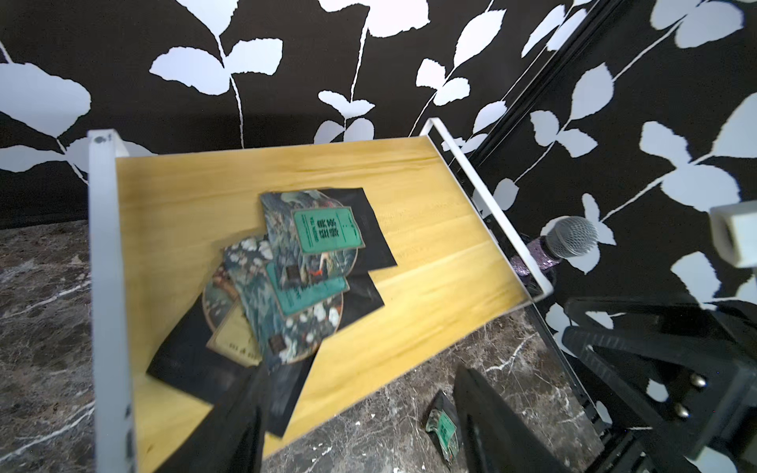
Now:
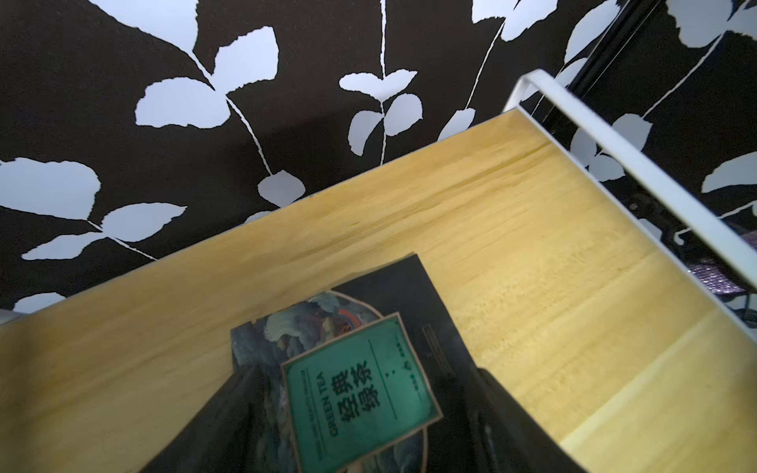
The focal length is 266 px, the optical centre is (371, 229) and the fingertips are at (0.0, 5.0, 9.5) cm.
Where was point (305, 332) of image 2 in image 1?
[303, 202]
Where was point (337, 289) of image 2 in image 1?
[320, 190]
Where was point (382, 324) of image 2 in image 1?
[342, 208]
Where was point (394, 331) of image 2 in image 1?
[347, 212]
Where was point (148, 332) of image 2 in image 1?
[214, 183]
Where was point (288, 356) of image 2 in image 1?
[295, 208]
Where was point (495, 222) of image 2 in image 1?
[404, 183]
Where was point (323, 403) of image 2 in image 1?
[312, 228]
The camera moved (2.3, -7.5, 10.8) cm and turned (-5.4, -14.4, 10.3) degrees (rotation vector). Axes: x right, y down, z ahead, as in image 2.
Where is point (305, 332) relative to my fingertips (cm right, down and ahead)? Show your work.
In image 1: (303, 202)
Lens distortion: small
Without the rotation = (303, 202) rotated by (5.4, 14.4, -10.3) degrees = (365, 184)
Disparity in y = 184 - 332 = -148 px
Pixels from centre = 184 - 229 = -45 px
Depth = (focal length × move down - pixels from centre × move ahead) / disparity = (266 × (-7.5) - (-45) × 10.8) / (-148) = (-1995 - (-486)) / (-148) = -1509 / (-148) = 10.2 cm
Right of the camera ≈ -2.5 cm
Down from the camera ≈ 3.7 cm
From the fingertips = (right, down, depth) - fingertips = (-2.5, 3.7, 10.2) - (0.0, 5.0, 9.5) = (-2.5, -1.3, 0.7) cm
Would the fingertips close on that exact spot? maybe
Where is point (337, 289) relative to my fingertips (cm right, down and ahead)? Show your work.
In image 1: (320, 190)
Lens distortion: small
Without the rotation = (320, 190) rotated by (5.4, 14.4, -10.3) degrees = (379, 169)
Disparity in y = 169 - 289 = -120 px
Pixels from centre = 169 - 229 = -60 px
Depth = (focal length × move down - pixels from centre × move ahead) / disparity = (266 × (-7.5) - (-60) × 10.8) / (-120) = (-1995 - (-648)) / (-120) = -1347 / (-120) = 11.2 cm
Right of the camera ≈ -1.5 cm
Down from the camera ≈ 2.3 cm
From the fingertips = (right, down, depth) - fingertips = (-1.5, 2.3, 11.2) - (0.0, 5.0, 9.5) = (-1.5, -2.7, 1.7) cm
Would the fingertips close on that exact spot? no
